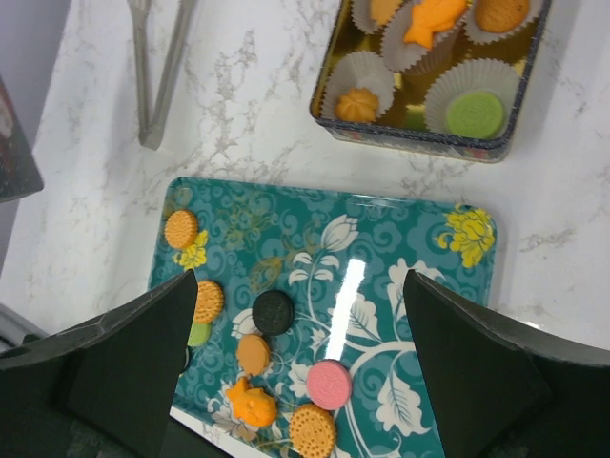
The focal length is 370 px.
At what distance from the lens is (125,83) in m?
0.564

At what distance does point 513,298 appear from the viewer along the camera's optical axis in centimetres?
29.8

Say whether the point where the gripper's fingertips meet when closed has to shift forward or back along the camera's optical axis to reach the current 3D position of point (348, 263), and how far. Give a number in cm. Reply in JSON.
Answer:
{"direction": "forward", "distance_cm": 21.2}

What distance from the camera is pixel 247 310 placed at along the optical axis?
1.335ft

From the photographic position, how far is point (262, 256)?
407 mm

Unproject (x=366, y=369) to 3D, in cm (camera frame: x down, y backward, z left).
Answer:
(12.8, -34.0, -5.8)

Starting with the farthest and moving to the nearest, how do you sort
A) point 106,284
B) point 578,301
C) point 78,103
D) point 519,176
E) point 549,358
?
point 78,103 > point 106,284 > point 519,176 > point 578,301 > point 549,358

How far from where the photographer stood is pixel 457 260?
317 mm

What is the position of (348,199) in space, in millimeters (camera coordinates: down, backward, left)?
(-30, -369, -44)

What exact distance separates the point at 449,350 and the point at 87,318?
570 mm

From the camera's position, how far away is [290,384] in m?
0.373

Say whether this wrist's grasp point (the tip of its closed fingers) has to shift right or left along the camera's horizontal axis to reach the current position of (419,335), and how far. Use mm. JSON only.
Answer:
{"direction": "right", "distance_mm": 43}

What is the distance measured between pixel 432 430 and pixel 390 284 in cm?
12.5

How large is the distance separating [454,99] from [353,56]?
10.5 cm

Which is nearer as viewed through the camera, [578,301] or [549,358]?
[549,358]

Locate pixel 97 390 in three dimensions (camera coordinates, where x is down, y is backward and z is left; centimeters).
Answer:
(3.5, -8.0, 4.4)

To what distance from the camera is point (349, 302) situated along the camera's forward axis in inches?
14.00

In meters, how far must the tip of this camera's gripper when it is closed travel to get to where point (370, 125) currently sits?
0.209

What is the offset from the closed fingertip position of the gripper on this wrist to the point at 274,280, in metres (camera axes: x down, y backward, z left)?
(0.032, -0.247, 0.028)

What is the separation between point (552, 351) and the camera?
2.75 inches

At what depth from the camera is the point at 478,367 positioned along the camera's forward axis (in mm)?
86

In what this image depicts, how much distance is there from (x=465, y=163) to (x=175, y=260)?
346 mm

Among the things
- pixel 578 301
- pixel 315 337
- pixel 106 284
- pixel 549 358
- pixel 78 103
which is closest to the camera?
pixel 549 358

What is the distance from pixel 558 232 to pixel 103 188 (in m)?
0.571

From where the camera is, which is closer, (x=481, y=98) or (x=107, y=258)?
(x=481, y=98)

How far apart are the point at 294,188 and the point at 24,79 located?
63.5 cm

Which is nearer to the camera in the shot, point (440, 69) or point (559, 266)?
point (559, 266)
